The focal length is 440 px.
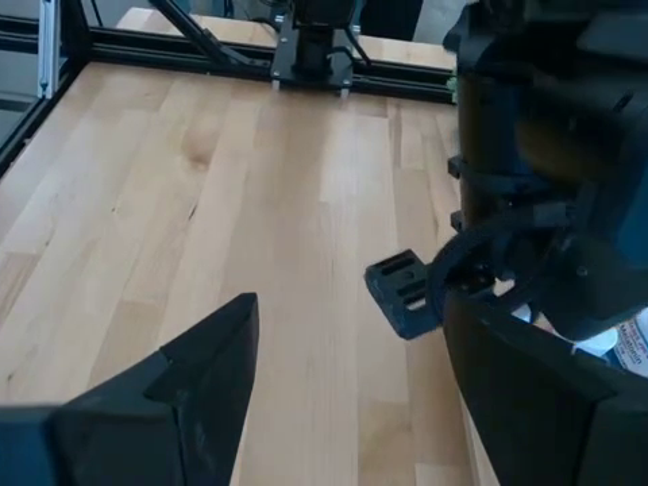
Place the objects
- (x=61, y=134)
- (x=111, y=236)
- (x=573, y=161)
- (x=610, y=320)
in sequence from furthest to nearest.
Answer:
(x=61, y=134) → (x=111, y=236) → (x=610, y=320) → (x=573, y=161)

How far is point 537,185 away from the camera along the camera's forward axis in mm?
213

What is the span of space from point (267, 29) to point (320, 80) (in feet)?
0.684

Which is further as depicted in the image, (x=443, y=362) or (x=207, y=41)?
(x=207, y=41)

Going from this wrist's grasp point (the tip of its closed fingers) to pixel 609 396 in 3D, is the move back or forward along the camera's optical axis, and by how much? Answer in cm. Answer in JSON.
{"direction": "back", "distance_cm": 4.9}

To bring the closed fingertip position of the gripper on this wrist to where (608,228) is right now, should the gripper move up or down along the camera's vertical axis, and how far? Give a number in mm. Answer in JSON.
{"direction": "up", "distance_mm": 23}

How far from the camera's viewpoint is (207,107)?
633mm

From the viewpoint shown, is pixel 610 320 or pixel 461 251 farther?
pixel 461 251

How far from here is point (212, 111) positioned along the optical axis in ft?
2.059

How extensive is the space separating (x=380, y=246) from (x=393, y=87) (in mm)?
318

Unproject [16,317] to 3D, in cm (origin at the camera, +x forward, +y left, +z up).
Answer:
(39.9, 28.5, -7.0)

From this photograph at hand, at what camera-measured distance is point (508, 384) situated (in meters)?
0.080

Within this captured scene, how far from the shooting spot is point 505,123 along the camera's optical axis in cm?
19.9

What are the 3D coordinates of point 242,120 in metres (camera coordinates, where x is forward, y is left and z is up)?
(0.621, 0.117, 0.174)

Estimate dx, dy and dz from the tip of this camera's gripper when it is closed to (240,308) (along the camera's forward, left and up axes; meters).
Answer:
(-0.016, 0.026, 0.004)

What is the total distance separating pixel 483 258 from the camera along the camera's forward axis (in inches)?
9.64

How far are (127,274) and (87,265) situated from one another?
44 mm

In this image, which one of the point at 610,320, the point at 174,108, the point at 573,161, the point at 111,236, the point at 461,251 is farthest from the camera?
the point at 174,108

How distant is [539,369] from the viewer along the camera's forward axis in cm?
7.1

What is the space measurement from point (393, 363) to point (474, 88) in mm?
282

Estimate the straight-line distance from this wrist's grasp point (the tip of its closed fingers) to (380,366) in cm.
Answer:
32.0

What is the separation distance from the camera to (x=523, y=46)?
6.85 inches

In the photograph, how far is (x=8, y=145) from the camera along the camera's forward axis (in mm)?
535

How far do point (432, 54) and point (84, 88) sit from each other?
1.896ft

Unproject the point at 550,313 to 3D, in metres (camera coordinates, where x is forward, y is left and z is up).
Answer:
(0.222, -0.113, -0.035)

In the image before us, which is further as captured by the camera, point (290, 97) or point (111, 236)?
point (290, 97)

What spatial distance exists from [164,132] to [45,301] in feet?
0.895
